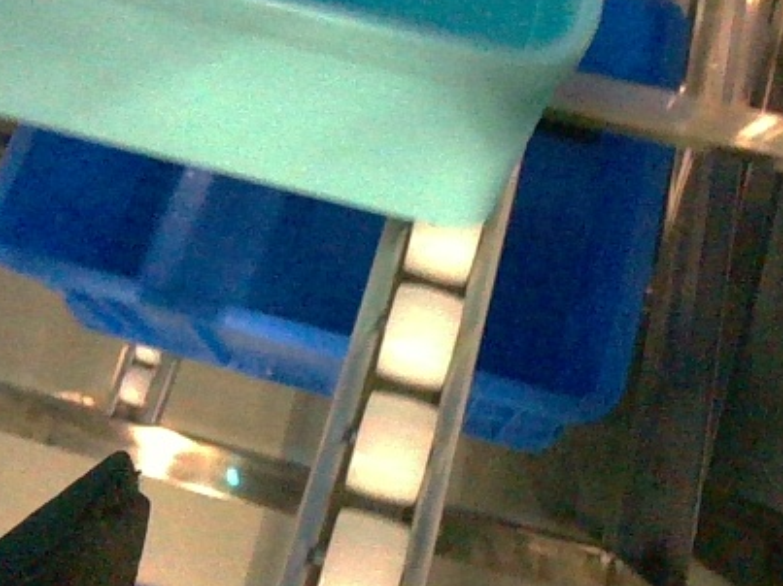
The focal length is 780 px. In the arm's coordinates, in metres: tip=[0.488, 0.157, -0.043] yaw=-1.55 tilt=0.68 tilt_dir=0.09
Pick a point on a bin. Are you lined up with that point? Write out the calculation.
Bin: pixel (226, 0)
Where the gripper would land if lowered straight down: (459, 448)
Error right in the image ≈ -0.041 m
Error up in the image ≈ 0.081 m
Image right, in the arm's axes = (cos(yaw), sin(yaw)) = (cos(-1.55), sin(-1.55)) = (0.021, -1.000)
Image up, in the arm's axes = (-sin(yaw), cos(yaw)) = (1.000, 0.021)
Move = error right × image right + error up × image up = -0.041 × (0.021, -1.000) + 0.081 × (1.000, 0.021) = (0.080, 0.043) m
Target = tip + move = (0.488, 0.157) + (0.080, 0.043) = (0.568, 0.200) m
Distance to move = √(0.080² + 0.043²) = 0.091 m
Lined up (within 0.02 m)? 0.091 ≥ 0.02, so no
